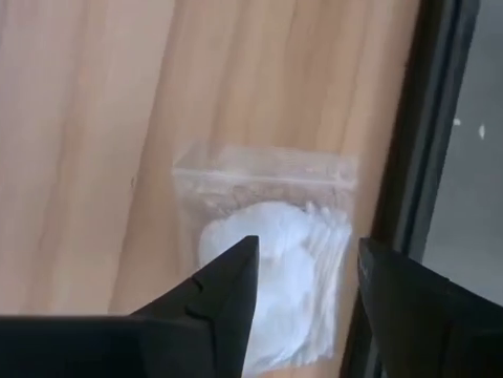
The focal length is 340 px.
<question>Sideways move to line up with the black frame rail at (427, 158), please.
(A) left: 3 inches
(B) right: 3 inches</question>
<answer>B</answer>
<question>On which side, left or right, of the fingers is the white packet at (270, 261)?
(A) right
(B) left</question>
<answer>B</answer>
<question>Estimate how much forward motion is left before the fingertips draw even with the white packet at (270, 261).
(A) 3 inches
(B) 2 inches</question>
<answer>B</answer>
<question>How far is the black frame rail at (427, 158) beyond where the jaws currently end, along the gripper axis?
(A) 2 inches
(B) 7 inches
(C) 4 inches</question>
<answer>C</answer>
